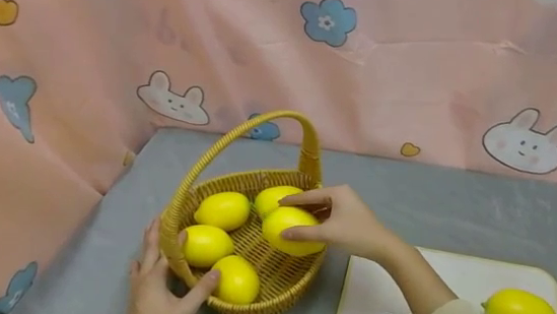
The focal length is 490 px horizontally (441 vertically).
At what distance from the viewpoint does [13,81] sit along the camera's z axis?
0.541 m

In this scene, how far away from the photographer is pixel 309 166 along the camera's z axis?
0.677m

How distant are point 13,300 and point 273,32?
49.1cm

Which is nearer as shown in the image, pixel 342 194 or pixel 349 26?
pixel 342 194

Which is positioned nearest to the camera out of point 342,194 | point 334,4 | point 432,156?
point 342,194

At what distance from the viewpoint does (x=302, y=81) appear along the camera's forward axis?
29.02 inches

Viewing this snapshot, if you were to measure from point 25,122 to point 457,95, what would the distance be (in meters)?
0.561

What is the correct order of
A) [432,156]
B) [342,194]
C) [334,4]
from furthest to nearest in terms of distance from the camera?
[432,156] → [334,4] → [342,194]

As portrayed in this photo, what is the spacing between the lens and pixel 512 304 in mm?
563

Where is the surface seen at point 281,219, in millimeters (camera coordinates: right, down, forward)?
(4, 78, 576)

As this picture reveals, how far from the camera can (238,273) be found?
608mm

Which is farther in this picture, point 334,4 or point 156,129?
point 156,129

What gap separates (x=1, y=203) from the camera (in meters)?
0.550

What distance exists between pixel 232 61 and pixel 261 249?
306mm

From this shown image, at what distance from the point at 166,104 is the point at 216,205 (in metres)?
0.261

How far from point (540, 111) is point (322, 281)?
1.337ft

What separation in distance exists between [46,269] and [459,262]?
53.3cm

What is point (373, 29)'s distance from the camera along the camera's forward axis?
657 millimetres

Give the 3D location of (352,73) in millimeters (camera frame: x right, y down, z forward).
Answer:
(110, -136, 707)

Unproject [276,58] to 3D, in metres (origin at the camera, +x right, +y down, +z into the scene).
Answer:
(-0.003, -0.162, 0.719)

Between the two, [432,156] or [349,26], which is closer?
[349,26]

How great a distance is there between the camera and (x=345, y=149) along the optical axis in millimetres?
811

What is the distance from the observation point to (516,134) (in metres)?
0.710
